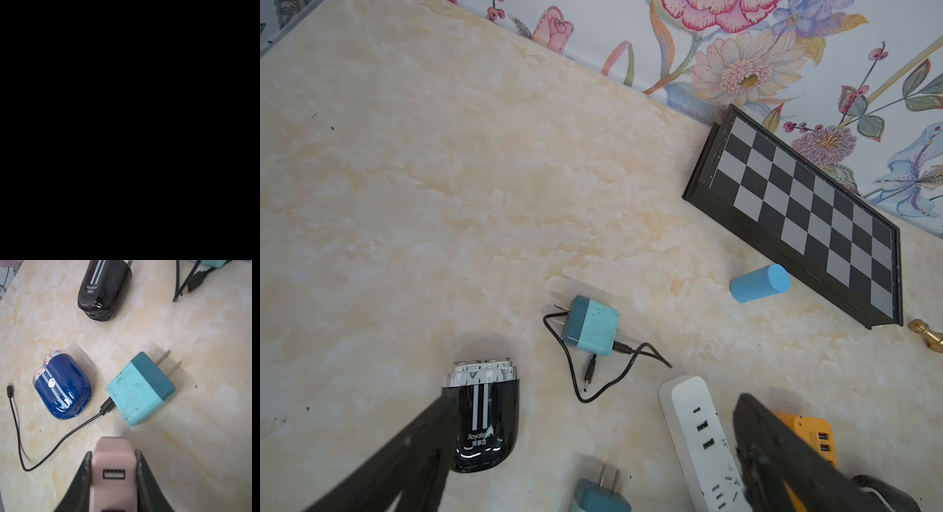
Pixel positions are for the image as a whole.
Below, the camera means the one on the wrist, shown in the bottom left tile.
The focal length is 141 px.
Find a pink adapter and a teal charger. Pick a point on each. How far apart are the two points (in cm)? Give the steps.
Pink adapter: pixel (112, 469), depth ~ 7.5 cm
Teal charger: pixel (142, 388), depth ~ 10.8 cm
Difference across the image ~ 4.5 cm
Depth difference = 10.8 - 7.5 = 3.3 cm
Straight-line distance = sqrt(difference across the image**2 + depth difference**2) = sqrt(4.5**2 + 3.3**2) = 5.6 cm
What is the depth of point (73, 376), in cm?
14.5
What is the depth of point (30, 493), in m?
0.17
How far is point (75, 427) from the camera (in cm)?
16.3
